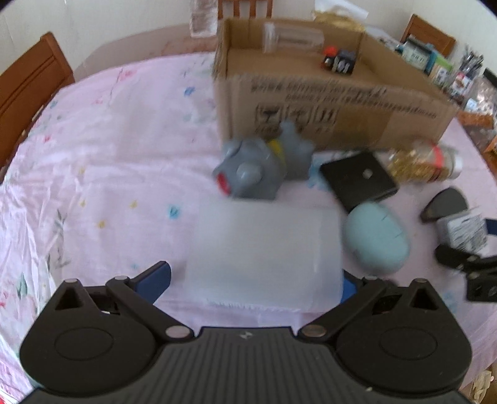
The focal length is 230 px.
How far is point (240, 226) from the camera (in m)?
0.125
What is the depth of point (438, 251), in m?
0.149
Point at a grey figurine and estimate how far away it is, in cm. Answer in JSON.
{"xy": [254, 168], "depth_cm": 15.1}
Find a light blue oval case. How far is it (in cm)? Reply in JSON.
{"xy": [375, 236], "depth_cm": 14.4}
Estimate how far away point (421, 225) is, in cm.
17.1
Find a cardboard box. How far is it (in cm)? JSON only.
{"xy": [382, 105], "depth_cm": 15.8}
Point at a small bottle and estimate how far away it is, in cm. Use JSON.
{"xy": [427, 163], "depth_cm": 16.3}
